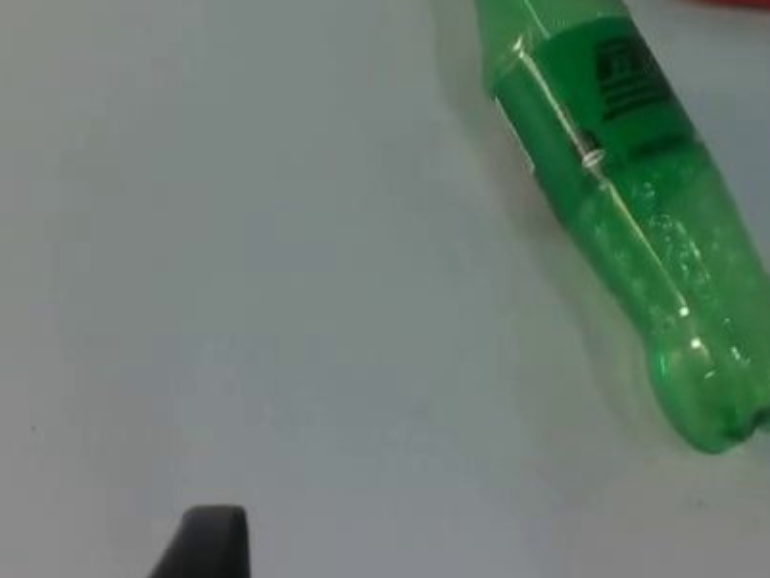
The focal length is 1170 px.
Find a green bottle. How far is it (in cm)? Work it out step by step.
Pixel: (742, 358)
Endpoints: (552, 202), (689, 120)
Span in the image = sqrt((689 - 552)^2 + (202 - 120)^2) = 160 px
Physical span ≈ 5.6 cm
Depth = focal length * physical span / span in the image = 1170 * 5.6 / 160 = 41.0 cm
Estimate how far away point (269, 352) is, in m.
0.436
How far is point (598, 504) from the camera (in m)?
0.428
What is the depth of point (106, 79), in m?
0.473
